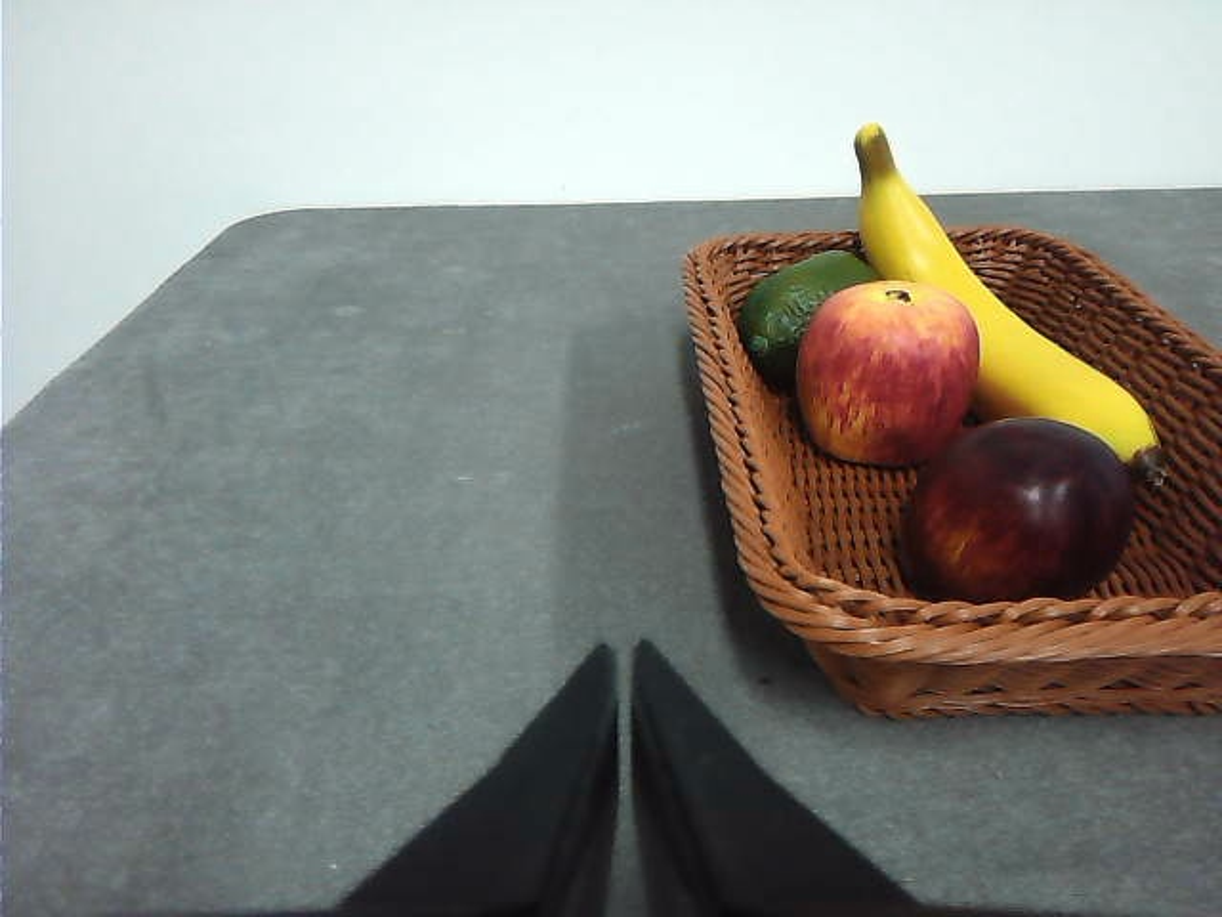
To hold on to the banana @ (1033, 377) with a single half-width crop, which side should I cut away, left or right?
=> left
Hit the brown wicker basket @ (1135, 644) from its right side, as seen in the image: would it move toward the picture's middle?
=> yes
